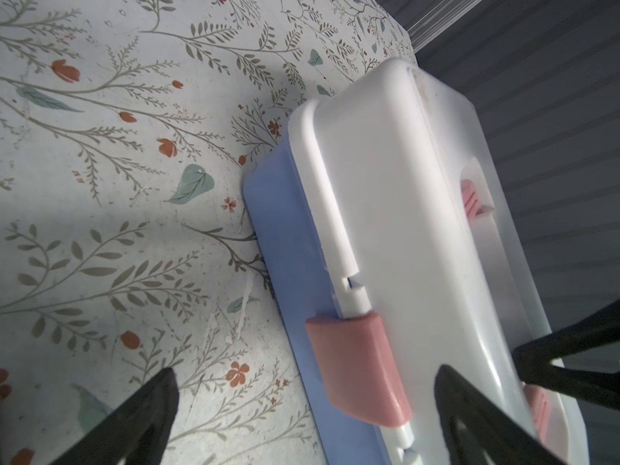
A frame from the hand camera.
### depth of the surface at (52, 342)
Give it in millimeters. Leave out the unit.
109

### Compute the norm of the vector from the surface at (52, 342) to the surface at (348, 44). Give it in millimeters. Leave out the unit.
431

### So how far away from us is the surface at (300, 294) in this picture, in millimeters? Leave out the unit.
166

### Let me know the depth of the surface at (203, 163). Give it in millimeters. Leave out the unit.
177

### Can you tell if the surface at (348, 44) is more than 200 mm away from the camera? Reply YES or NO.
YES

### what is distance of the surface at (49, 407) to the camera
Give it in millimeters. Leave out the unit.
104

### From where this photo was taken, how far away is the surface at (305, 321), in millimeters? Leave out the unit.
160

### depth of the surface at (595, 57)
Give it in millimeters. Leave out the unit.
468

